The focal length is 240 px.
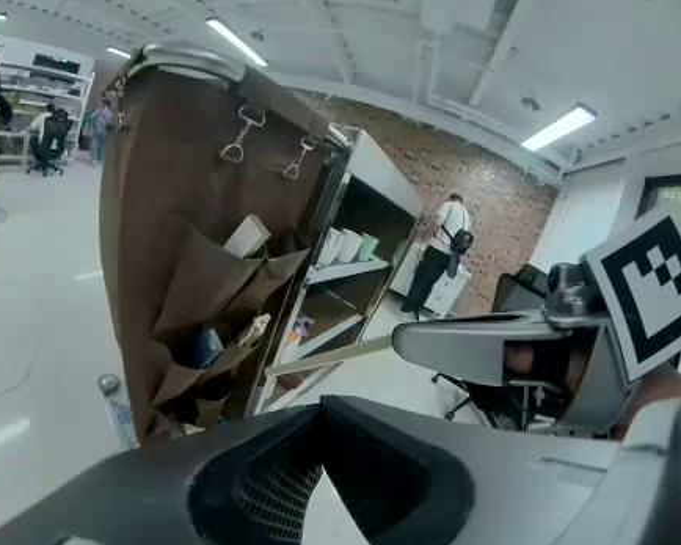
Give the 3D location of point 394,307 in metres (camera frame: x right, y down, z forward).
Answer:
(0.655, 0.414, 2.835)

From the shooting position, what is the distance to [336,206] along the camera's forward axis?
16.62 inches

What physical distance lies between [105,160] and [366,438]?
0.55 meters

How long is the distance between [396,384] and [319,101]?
12.330 feet

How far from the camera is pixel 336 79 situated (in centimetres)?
298.8

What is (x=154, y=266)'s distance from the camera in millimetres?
221

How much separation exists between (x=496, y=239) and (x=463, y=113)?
1.75m

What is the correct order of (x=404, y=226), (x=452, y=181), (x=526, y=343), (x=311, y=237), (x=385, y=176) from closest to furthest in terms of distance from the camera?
1. (x=526, y=343)
2. (x=311, y=237)
3. (x=385, y=176)
4. (x=404, y=226)
5. (x=452, y=181)

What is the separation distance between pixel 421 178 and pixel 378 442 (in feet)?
11.56

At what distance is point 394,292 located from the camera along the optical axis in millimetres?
3145

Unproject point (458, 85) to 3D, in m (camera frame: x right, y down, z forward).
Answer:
(1.446, -2.172, 2.262)

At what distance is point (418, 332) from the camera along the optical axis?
152mm

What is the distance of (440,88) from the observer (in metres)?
2.48

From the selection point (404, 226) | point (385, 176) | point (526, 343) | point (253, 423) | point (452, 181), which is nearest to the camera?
point (253, 423)

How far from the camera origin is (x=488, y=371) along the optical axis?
11.8 centimetres

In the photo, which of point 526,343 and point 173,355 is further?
point 173,355

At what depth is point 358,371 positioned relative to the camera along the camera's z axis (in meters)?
1.52

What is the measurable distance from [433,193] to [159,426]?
11.621ft

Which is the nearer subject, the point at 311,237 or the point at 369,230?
the point at 311,237

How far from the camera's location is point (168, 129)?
174 mm

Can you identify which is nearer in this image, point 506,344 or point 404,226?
point 506,344

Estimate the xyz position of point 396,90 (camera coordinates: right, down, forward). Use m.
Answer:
(0.840, -2.540, 2.854)

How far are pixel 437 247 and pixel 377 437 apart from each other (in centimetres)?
292.4
